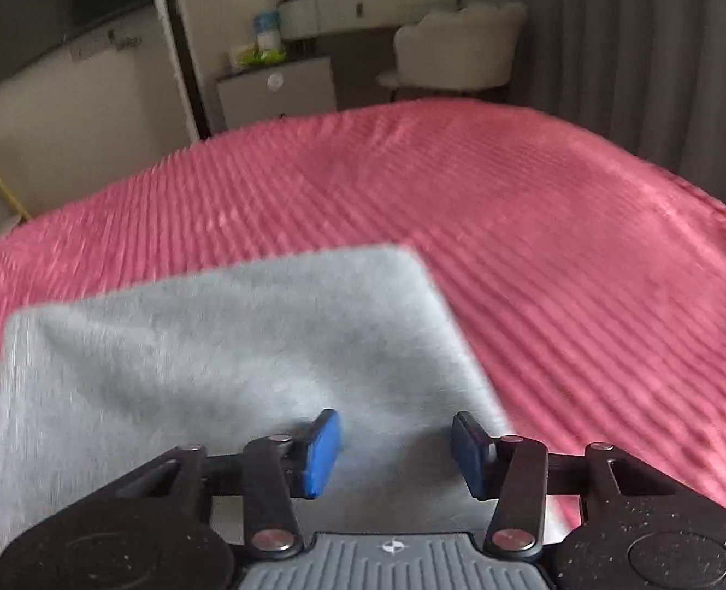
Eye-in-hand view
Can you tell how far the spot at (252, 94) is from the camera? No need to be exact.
1363 mm
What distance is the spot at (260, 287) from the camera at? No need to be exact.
198 mm
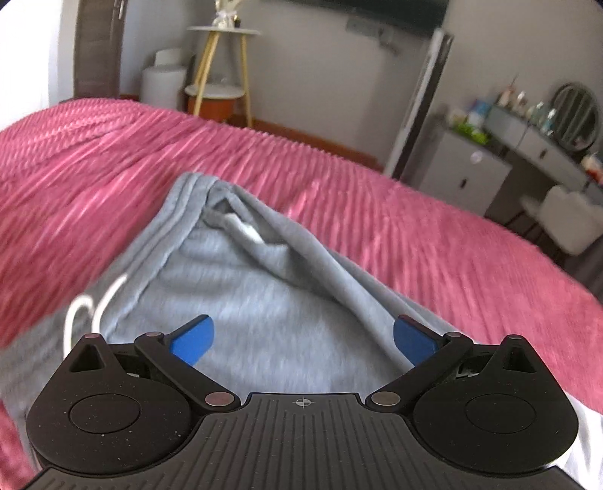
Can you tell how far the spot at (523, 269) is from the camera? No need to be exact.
409 mm
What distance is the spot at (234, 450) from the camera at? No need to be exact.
45 mm
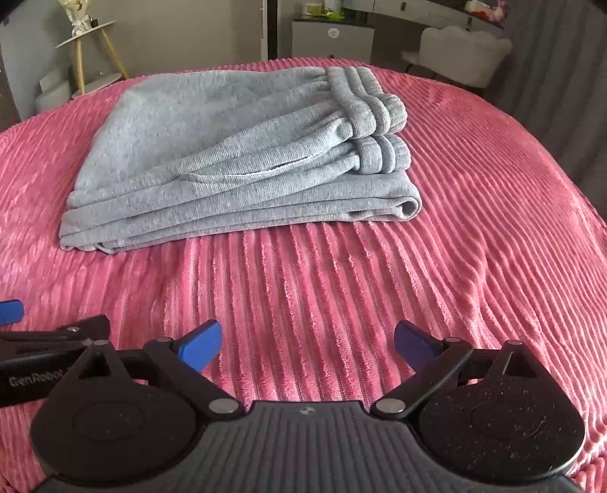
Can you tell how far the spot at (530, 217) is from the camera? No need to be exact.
250 mm
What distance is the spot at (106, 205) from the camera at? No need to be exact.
177 mm
